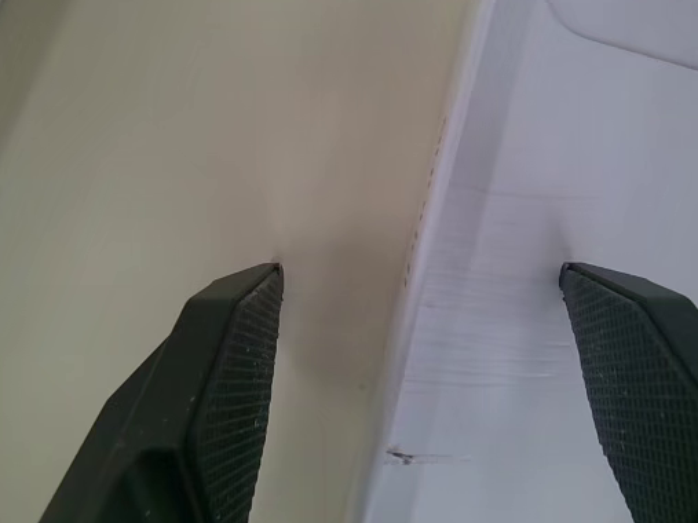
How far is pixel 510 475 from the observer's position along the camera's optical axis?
0.108 meters

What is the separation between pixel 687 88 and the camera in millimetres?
105

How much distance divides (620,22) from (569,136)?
0.025 m

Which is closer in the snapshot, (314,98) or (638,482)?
(638,482)

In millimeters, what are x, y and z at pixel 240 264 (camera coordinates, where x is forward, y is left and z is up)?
(105, 21, -1)

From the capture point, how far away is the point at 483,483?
10.8 cm

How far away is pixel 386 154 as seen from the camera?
0.106 meters

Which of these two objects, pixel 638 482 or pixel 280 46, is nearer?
pixel 638 482

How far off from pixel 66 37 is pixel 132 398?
7.9 cm

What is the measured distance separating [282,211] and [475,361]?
0.156 feet

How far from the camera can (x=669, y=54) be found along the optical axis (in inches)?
4.11

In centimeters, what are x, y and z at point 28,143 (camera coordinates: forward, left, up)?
(10.8, 6.3, 2.3)

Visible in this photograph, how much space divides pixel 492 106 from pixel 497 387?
0.055 metres

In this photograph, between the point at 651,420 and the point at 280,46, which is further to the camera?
the point at 280,46

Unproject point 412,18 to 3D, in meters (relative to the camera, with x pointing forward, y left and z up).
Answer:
(0.105, -0.012, 0.048)

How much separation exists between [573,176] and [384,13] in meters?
0.049

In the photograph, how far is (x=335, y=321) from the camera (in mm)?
106

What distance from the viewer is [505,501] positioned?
0.356 feet

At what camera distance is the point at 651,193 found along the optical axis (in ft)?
0.348

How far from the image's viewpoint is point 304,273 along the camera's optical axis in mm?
105

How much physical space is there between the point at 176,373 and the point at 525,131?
77mm
